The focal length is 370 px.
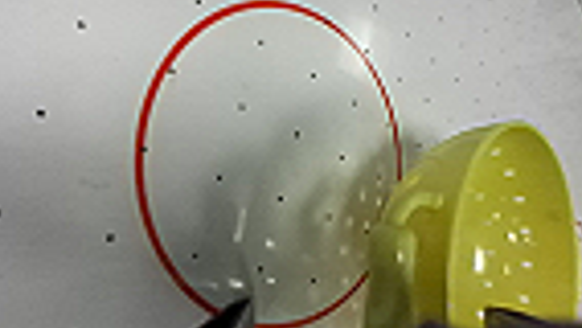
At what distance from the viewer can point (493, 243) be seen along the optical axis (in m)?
0.189

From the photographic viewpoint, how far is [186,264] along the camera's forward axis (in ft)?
0.386

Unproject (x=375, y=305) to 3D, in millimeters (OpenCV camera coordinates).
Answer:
(25, 41, 109)

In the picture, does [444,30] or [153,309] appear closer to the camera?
[153,309]

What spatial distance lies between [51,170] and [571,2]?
18.32 inches

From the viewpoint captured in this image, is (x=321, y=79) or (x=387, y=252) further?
(x=321, y=79)

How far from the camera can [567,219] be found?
171 millimetres

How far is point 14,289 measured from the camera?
0.092 meters

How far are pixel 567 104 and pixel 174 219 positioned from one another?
0.379 metres

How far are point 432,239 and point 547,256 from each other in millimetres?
112

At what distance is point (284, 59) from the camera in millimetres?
142

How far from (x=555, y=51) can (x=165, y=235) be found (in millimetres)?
369

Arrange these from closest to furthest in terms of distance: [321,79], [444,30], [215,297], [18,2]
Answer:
[18,2] < [215,297] < [321,79] < [444,30]

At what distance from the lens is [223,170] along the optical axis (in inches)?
4.94

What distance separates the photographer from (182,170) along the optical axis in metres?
0.117

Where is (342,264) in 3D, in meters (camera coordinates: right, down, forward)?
(0.022, 0.043, 0.158)

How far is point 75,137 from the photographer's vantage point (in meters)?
0.101

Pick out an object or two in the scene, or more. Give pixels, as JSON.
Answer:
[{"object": "red ring", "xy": [264, 161]}]
